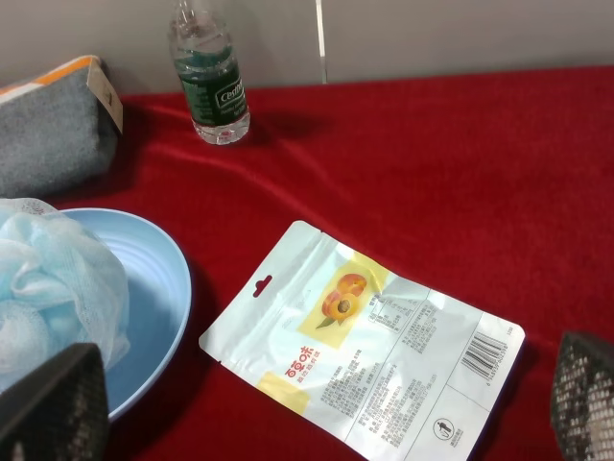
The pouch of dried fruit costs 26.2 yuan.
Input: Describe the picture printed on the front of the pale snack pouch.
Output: It shows orange-yellow fruit, one of them cut open to reveal the pit, with a green leaf.
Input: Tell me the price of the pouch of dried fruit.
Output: 26.2 yuan
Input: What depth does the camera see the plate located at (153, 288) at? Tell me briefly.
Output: 0.439 meters.
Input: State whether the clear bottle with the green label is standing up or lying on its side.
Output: standing up
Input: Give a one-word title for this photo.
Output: Tabletop
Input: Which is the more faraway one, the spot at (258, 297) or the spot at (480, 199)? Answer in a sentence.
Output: The spot at (480, 199) is deeper.
